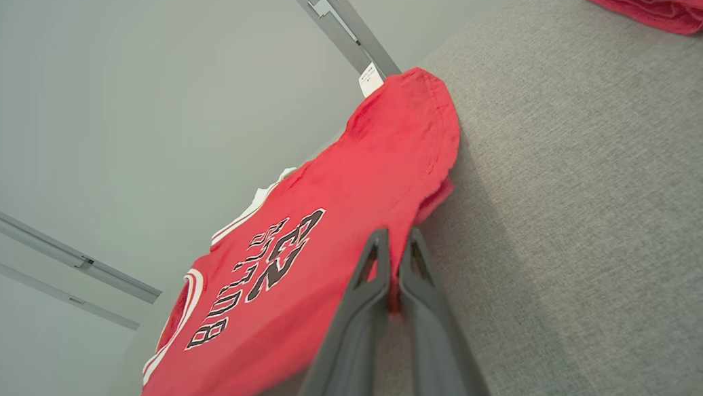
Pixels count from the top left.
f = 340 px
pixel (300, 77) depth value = 768mm
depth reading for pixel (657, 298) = 120mm
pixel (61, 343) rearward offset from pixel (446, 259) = 695mm
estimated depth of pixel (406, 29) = 716mm
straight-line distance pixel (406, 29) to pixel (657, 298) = 717mm
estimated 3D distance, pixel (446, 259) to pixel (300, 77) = 667mm
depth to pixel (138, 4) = 685mm
